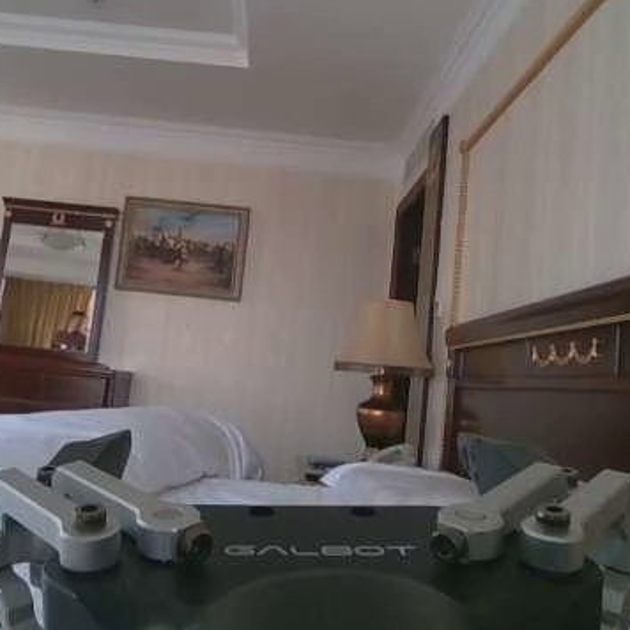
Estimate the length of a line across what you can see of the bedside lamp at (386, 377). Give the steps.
True size ~ 56.0 cm
Edge pixels: (364, 305), (403, 430)
Size in pixels = sqrt((403 - 364)**2 + (430 - 305)**2) = 131 px
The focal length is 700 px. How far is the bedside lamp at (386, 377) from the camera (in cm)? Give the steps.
Depth = focal length * true size / size in pixels = 700 * 56.0 / 131 = 299.2 cm
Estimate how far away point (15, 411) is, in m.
3.796
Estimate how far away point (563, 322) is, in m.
1.614
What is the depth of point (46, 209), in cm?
433.4
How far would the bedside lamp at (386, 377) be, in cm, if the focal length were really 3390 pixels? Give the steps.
Depth = focal length * true size / size in pixels = 3390 * 56.0 / 131 = 1449.2 cm
